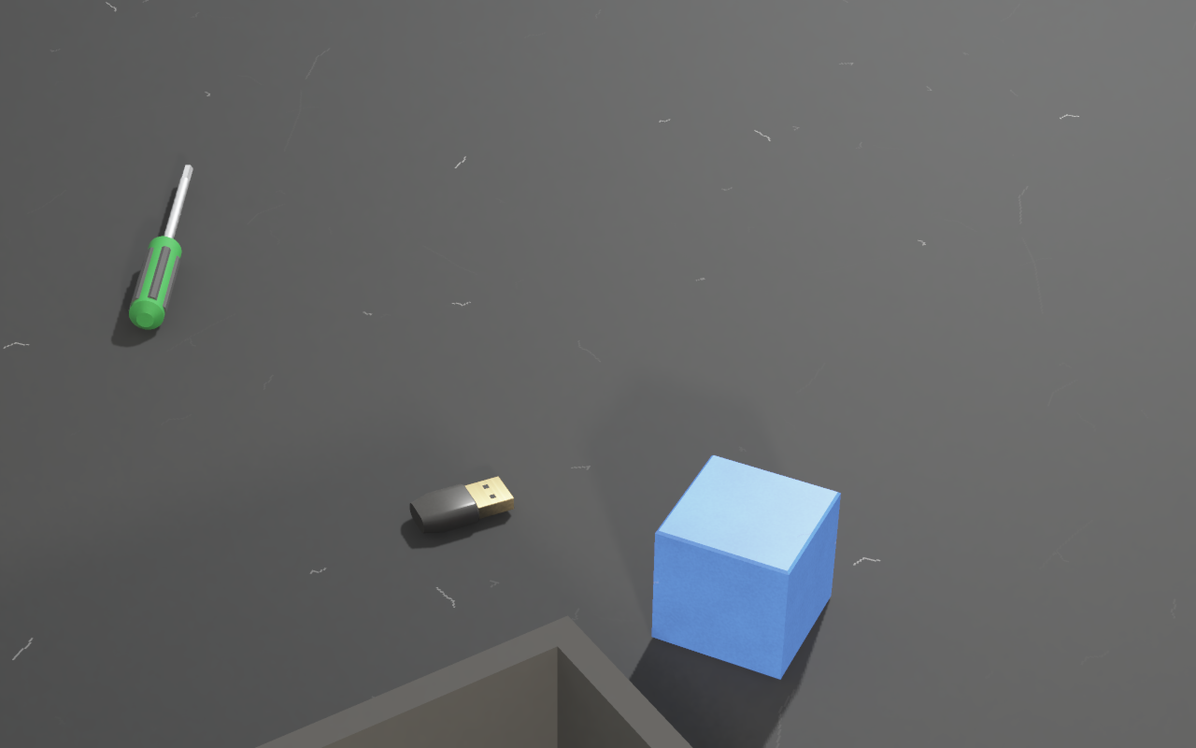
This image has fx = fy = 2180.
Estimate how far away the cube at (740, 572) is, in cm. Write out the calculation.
True span: about 5.4 cm
Endpoints: (715, 657), (770, 472)
Apparent span = sqrt((770 - 715)^2 + (657 - 472)^2) = 193 px
Distance = focal length * true span / apparent span = 2180 * 5.4 / 193 = 61.0 cm
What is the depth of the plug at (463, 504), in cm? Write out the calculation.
True span: about 3.1 cm
Endpoints: (413, 519), (508, 491)
Apparent span = sqrt((508 - 413)^2 + (519 - 491)^2) = 99 px
Distance = focal length * true span / apparent span = 2180 * 3.1 / 99 = 68.3 cm
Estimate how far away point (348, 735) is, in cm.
48.5
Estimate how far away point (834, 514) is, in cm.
61.6
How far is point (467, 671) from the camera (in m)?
0.502
